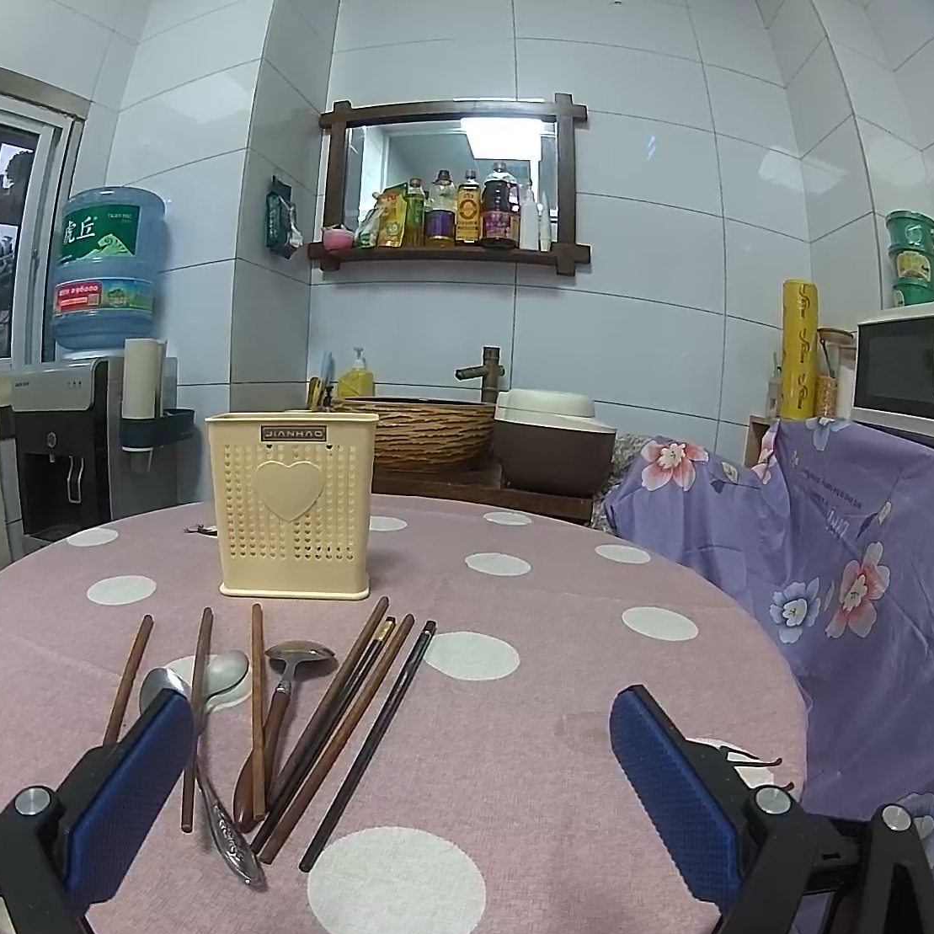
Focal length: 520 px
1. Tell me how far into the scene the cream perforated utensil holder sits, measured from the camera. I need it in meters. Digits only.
0.416
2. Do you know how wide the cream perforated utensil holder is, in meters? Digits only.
0.129
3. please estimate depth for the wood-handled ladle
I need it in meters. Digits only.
0.286
